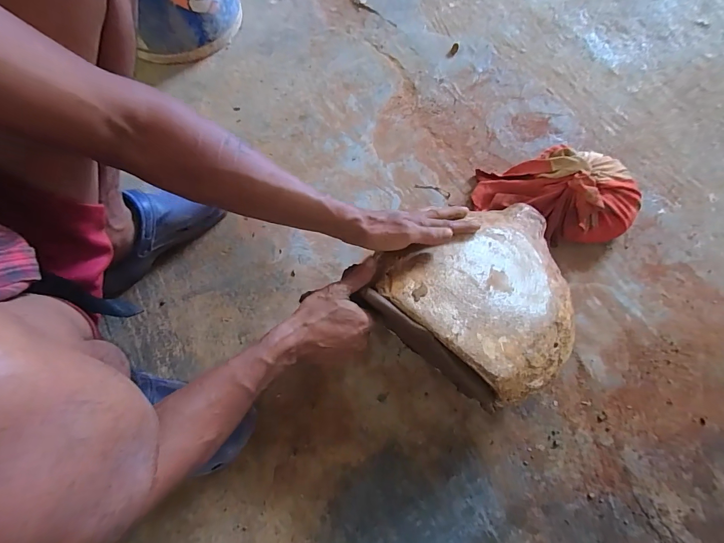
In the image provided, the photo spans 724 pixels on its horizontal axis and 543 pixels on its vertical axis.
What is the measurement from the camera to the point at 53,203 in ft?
1.191

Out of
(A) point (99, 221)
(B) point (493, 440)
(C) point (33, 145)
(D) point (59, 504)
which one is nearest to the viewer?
(D) point (59, 504)

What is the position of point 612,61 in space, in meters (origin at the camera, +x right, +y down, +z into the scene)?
(0.513, -0.430, 0.718)

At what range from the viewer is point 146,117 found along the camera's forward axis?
0.304 meters

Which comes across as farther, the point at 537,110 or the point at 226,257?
the point at 537,110

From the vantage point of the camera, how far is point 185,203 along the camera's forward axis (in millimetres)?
559

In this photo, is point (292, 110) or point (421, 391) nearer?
point (421, 391)

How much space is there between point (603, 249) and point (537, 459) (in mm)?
349

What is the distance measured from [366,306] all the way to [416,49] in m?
0.596

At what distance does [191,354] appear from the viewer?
0.532 metres

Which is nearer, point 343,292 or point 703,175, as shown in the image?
point 343,292

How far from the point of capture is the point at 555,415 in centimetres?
50.0

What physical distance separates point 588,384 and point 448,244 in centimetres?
30.2

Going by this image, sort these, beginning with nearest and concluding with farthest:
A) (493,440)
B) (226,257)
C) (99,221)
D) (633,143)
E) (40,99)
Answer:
(40,99) → (99,221) → (493,440) → (226,257) → (633,143)

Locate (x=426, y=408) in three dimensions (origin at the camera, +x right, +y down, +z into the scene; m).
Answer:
(0.093, 0.196, 0.504)

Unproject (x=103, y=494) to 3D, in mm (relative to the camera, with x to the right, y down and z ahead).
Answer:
(-101, 87, 136)

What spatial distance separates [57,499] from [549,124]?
2.619 feet

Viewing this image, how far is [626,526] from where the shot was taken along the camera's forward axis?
455 millimetres

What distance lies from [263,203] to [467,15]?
703 mm

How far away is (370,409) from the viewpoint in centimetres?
50.4

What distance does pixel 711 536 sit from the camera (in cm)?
45.0

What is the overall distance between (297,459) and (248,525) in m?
0.095

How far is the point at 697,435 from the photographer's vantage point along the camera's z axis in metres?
0.488
